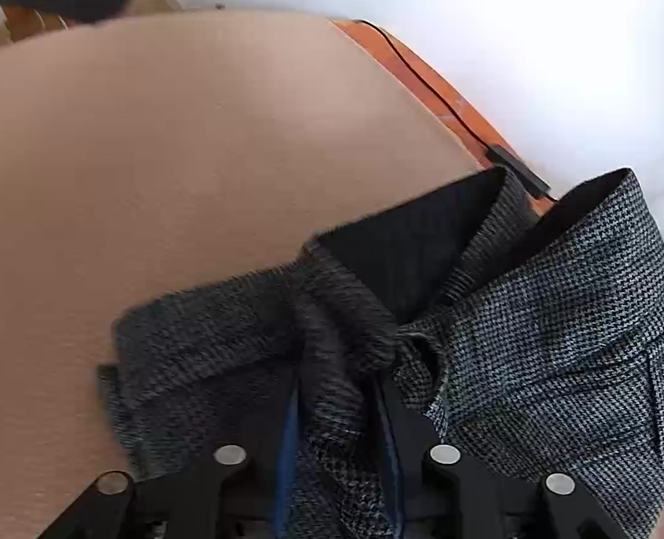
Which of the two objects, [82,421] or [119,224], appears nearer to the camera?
[82,421]

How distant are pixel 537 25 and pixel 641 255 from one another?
1.010 ft

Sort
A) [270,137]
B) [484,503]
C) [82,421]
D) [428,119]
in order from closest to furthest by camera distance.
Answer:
[484,503] < [82,421] < [270,137] < [428,119]

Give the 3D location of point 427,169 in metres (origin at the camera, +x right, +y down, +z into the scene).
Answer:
(0.071, -0.076, 0.278)

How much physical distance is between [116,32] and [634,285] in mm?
382

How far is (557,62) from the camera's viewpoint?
300mm

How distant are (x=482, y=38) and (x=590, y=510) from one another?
44.3 cm

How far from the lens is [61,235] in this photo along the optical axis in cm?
14.7

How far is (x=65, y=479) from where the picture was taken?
101 millimetres

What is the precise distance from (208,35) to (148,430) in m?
0.306

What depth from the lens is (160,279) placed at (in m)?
0.158

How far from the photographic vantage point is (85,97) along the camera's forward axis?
19.3cm

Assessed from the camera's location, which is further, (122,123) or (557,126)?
(557,126)

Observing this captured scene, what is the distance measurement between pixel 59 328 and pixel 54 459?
54 mm

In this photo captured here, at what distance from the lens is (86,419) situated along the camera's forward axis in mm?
116

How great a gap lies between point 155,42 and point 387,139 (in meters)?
0.203

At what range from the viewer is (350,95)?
29.4cm

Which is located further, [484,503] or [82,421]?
[82,421]

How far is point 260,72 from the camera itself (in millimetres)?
267

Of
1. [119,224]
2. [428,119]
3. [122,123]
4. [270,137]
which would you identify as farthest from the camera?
[428,119]

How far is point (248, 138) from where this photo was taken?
22.3 cm

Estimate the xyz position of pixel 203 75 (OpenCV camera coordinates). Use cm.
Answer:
(-9.2, -14.0, 24.2)

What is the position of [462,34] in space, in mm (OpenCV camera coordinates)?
(150, -272, 367)
